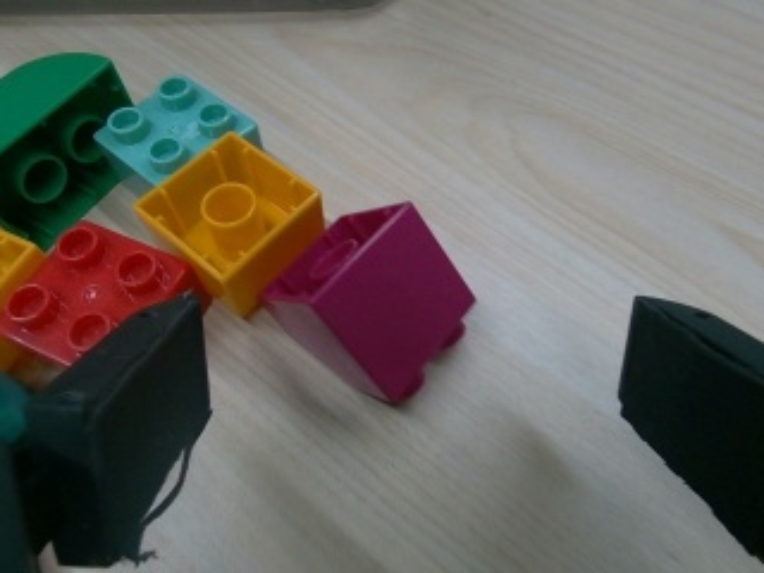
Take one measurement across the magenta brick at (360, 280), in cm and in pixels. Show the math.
True size ≈ 3.8 cm
Edges: (319, 240), (438, 354)
Size in the image = √((438 − 319)² + (354 − 240)²) = 165 px
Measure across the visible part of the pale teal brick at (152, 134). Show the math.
True size ≈ 3.5 cm
Edges: (106, 151), (232, 106)
Size in the image = √((232 − 106)² + (151 − 106)²) = 134 px
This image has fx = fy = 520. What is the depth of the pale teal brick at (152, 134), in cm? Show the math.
Distance = focal length × true size ÷ size in the image = 520 × 3.5 ÷ 134 = 13.6 cm
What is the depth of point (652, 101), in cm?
17.1
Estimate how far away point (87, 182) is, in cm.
14.9
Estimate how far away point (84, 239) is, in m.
0.118
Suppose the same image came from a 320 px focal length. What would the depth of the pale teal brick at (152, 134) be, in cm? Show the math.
Distance = focal length × true size ÷ size in the image = 320 × 3.5 ÷ 134 = 8.4 cm
